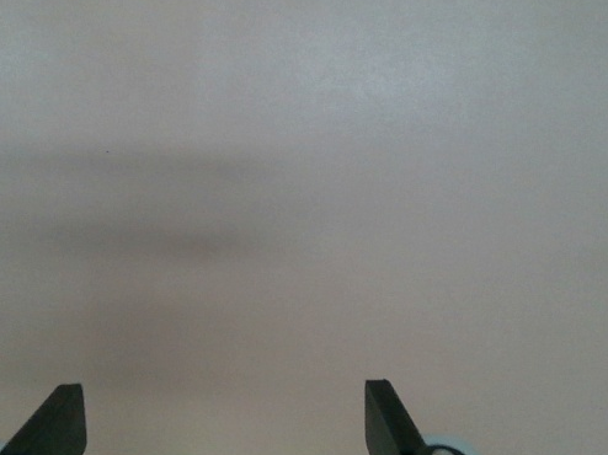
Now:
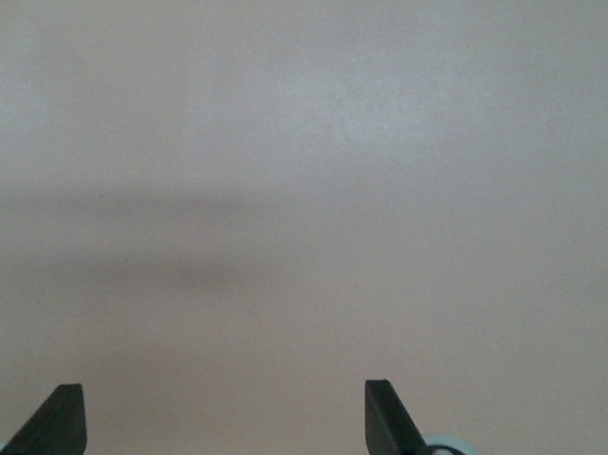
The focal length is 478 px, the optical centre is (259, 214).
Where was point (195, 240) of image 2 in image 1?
[204, 200]
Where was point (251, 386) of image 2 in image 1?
[260, 351]
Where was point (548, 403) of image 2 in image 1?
[564, 375]
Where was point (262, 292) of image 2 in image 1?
[274, 255]
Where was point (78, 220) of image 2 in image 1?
[82, 177]
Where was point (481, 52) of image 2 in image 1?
[519, 1]
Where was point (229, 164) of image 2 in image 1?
[242, 120]
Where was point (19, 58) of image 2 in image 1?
[17, 1]
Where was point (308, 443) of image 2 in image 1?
[316, 408]
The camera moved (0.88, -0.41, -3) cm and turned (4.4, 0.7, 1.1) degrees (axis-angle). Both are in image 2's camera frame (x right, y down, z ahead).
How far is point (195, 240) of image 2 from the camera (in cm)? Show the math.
Same point in image 1: (204, 200)
Lens distortion: small
Without the rotation = (204, 200) rotated by (-4.4, -0.7, -1.1) degrees = (198, 238)
Parallax in x = 198 − 195 = 3 px, too small to triangulate
Depth ≈ 63.9 cm
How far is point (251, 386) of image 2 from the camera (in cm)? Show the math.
Same point in image 1: (260, 351)
Lens distortion: small
Without the rotation = (260, 351) rotated by (-4.4, -0.7, -1.1) degrees = (257, 392)
Parallax in x = 257 − 251 = 6 px, too small to triangulate
Depth ≈ 66.6 cm
